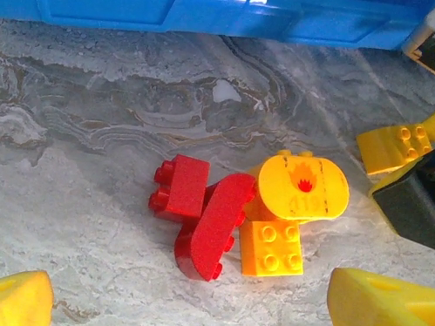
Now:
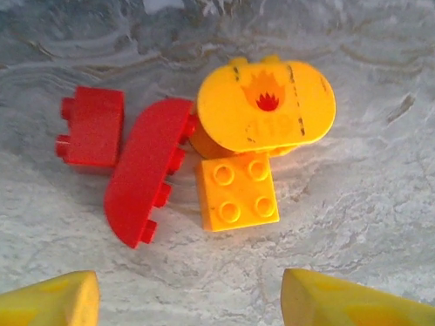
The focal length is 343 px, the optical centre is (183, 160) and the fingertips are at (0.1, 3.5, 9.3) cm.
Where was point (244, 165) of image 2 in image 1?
[282, 228]
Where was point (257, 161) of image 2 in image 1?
[292, 227]
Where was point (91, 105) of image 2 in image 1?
[188, 169]
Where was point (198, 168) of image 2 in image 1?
[246, 226]
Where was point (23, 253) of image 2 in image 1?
[105, 275]
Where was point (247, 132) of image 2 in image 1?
[290, 205]
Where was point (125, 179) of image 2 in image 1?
[206, 229]
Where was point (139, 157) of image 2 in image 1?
[217, 213]
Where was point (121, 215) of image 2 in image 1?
[201, 256]
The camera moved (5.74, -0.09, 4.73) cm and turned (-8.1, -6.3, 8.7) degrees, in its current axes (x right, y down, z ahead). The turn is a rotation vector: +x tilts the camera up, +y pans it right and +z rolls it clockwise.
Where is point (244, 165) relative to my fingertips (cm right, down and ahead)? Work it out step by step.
Same point in image 1: (282, 228)
Lens distortion: small
Corrected for the turn = (282, 228) rotated by (8.1, 6.3, -8.7) degrees = (328, 162)
Shift in x = 328 − 244 = 84 px
Pixels from centre = 328 − 183 = 145 px
Depth = (focal length × move right − pixels from centre × move ahead) / shift = (343 × 5.74 − 145 × 4.73) / 84 = (1968.82 − 685.85) / 84 = 1282.97 / 84 = 15.3 cm
Right of the camera = (x − centre x) × depth / focal length = (244 − 183) × 15.3 / 343 = 2.7 cm
Down from the camera = (y − centre y) × depth / focal length = (165 − 160) × 15.3 / 343 = 0.2 cm
From the fingertips = (right, down, depth) − fingertips = (2.7, 0.2, 15.3) − (0.1, 3.5, 9.3) = (2.6, -3.3, 6.0) cm
Would closing now pinch that exact spot? no
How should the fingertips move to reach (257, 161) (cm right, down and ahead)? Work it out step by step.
Same point in image 1: (292, 227)
Lens distortion: small
Corrected for the turn = (292, 227) rotated by (8.1, 6.3, -8.7) degrees = (339, 159)
Shift in x = 339 − 257 = 82 px
Pixels from centre = 339 − 183 = 156 px
Depth = (focal length × move right − pixels from centre × move ahead) / shift = (343 × 5.74 − 156 × 4.73) / 82 = (1968.82 − 737.88) / 82 = 1230.94 / 82 = 15.0 cm
Right of the camera = (x − centre x) × depth / focal length = (257 − 183) × 15.0 / 343 = 3.2 cm
Down from the camera = (y − centre y) × depth / focal length = (161 − 160) × 15.0 / 343 = 0.0 cm
From the fingertips = (right, down, depth) − fingertips = (3.2, 0.0, 15.0) − (0.1, 3.5, 9.3) = (3.1, -3.5, 5.7) cm
Would closing now pinch that exact spot? no
